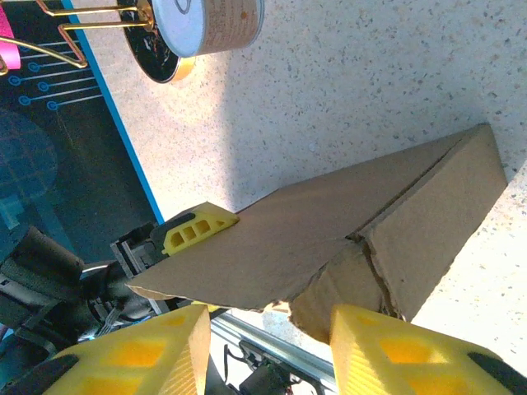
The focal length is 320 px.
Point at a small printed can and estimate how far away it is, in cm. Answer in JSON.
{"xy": [194, 26], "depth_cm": 25.1}
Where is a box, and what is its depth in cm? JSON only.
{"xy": [366, 234], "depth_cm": 11.4}
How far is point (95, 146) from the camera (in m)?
0.665
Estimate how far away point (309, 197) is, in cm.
22.5
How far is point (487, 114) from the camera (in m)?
0.186
